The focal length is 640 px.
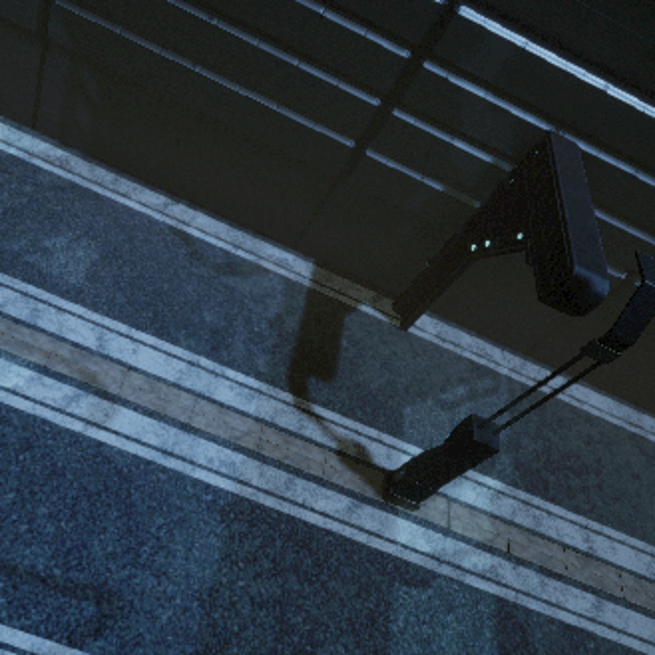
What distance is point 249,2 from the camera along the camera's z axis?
1000cm

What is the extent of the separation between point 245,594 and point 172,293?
17.9 feet

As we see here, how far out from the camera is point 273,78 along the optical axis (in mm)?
10907

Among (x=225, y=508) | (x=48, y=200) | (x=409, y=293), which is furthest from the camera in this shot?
(x=409, y=293)

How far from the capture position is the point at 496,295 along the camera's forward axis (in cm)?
1434

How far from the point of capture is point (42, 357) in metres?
9.80

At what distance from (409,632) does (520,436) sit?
5217mm

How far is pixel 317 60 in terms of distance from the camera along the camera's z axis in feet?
35.0

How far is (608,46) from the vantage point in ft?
33.7

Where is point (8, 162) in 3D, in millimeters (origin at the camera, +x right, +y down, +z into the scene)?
(-6264, -3235, 11732)

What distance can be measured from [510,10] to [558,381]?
8.64 m

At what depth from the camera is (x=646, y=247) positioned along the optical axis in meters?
12.7

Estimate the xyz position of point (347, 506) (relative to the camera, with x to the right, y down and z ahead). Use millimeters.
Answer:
(268, 3036, 10984)

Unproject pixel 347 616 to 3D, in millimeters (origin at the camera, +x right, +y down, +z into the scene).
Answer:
(239, 4391, 9885)

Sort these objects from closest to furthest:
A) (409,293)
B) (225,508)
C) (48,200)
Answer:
1. (225,508)
2. (48,200)
3. (409,293)

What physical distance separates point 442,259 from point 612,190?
3.14m

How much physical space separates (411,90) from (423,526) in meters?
7.48

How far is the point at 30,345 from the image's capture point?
9.82 meters

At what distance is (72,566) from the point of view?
27.4ft

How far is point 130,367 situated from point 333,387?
154 inches

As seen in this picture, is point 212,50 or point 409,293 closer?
point 212,50

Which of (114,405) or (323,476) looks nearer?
(114,405)

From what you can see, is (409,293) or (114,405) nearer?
(114,405)
